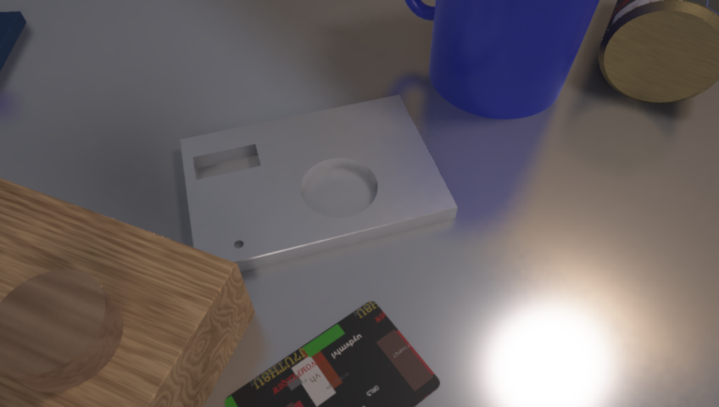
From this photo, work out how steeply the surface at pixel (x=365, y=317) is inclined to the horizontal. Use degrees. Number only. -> 0
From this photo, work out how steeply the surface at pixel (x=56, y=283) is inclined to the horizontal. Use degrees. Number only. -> 0
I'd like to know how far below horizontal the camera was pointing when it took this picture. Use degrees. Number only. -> 53
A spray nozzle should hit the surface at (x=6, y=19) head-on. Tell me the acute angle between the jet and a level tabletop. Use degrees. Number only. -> 90
